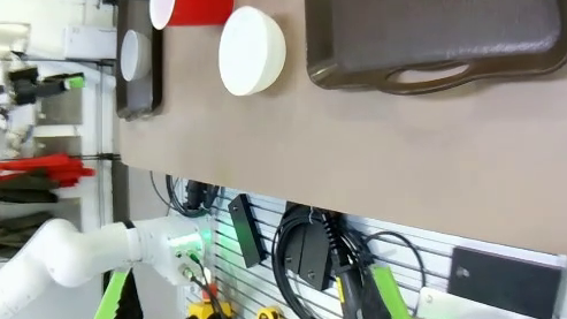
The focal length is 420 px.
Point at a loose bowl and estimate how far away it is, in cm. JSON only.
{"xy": [252, 48], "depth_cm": 49.2}
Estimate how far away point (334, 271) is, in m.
0.597
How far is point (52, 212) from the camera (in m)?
3.900
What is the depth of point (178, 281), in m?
1.004
